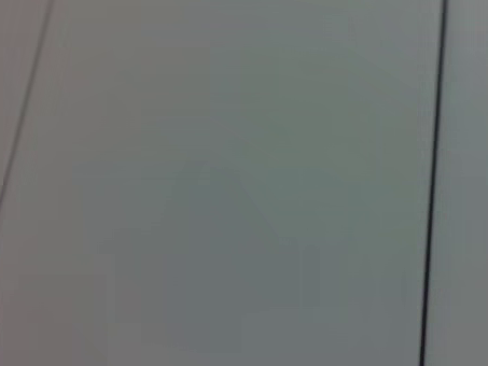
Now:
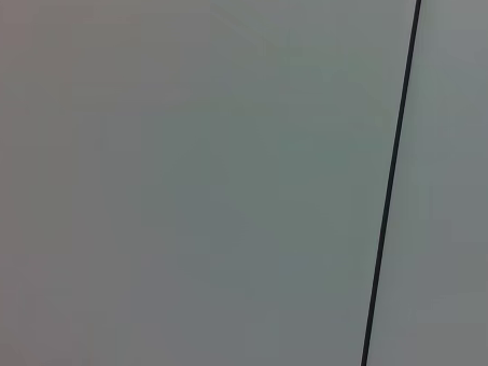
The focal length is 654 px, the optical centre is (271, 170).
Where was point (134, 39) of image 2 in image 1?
[153, 100]
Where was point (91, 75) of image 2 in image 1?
[115, 138]
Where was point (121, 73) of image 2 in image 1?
[143, 134]
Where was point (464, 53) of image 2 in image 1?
[476, 88]
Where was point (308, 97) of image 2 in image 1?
[326, 143]
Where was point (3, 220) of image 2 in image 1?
[41, 285]
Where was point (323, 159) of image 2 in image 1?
[346, 203]
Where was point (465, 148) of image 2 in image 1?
[486, 182]
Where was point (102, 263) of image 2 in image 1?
[139, 321]
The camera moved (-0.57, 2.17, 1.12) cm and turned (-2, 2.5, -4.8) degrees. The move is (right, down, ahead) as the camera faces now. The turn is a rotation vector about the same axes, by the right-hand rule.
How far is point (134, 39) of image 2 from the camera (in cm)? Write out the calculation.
Match in image 1: (153, 100)
Lens distortion: small
Corrected for the turn = (153, 100) rotated by (2, -2.5, 4.8) degrees = (130, 65)
Parallax in y = 65 − 39 = 26 px
Pixels from centre = 65 − 170 = -105 px
Depth = (focal length × move down − pixels from centre × move ahead) / parallax = (654 × 2.17 − (-105) × 1.12) / 26 = (1419.18 − (-117.6)) / 26 = 1536.78 / 26 = 59.1 cm
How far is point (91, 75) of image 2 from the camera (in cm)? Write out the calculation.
Match in image 1: (115, 138)
Lens distortion: small
Corrected for the turn = (115, 138) rotated by (2, -2.5, 4.8) degrees = (88, 100)
Parallax in y = 100 − 75 = 25 px
Pixels from centre = 100 − 170 = -70 px
Depth = (focal length × move down − pixels from centre × move ahead) / parallax = (654 × 2.17 − (-70) × 1.12) / 25 = (1419.18 − (-78.4)) / 25 = 1497.58 / 25 = 59.9 cm
